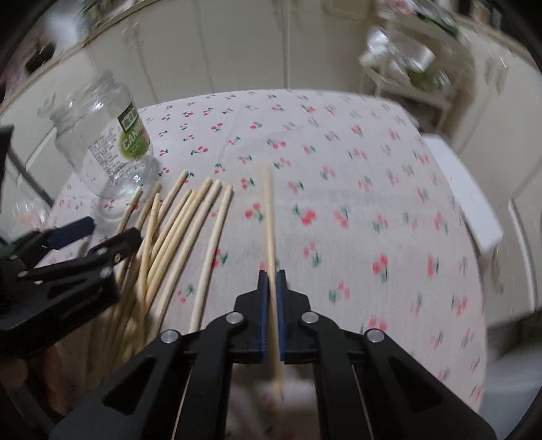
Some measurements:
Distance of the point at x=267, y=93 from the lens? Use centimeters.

around 24.5 centimeters

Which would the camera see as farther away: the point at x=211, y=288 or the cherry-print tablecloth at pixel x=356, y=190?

the cherry-print tablecloth at pixel x=356, y=190

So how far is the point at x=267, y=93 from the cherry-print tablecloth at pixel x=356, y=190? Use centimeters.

around 19.0 centimeters

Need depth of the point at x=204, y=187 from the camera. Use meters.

around 0.168 meters

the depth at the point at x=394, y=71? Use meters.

around 0.461 meters

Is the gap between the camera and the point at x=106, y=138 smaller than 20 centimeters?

yes

